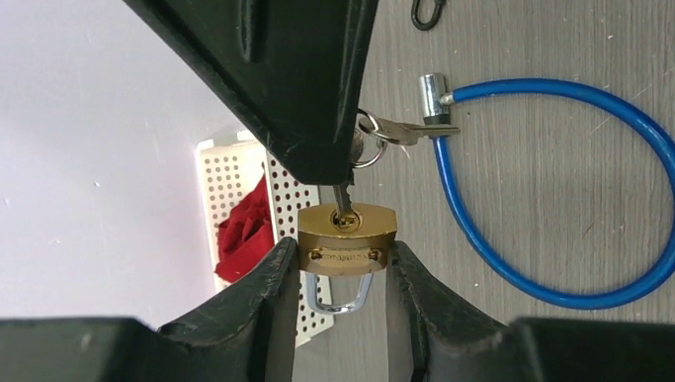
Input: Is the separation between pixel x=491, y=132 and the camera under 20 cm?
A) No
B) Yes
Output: A)
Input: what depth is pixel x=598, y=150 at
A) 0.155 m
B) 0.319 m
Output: B)
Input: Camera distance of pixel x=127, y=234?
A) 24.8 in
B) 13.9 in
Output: A)
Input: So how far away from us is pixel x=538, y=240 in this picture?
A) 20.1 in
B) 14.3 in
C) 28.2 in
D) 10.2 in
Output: B)
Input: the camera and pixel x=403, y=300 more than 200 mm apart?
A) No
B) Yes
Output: A)
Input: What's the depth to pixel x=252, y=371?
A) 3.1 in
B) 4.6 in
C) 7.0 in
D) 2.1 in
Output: A)
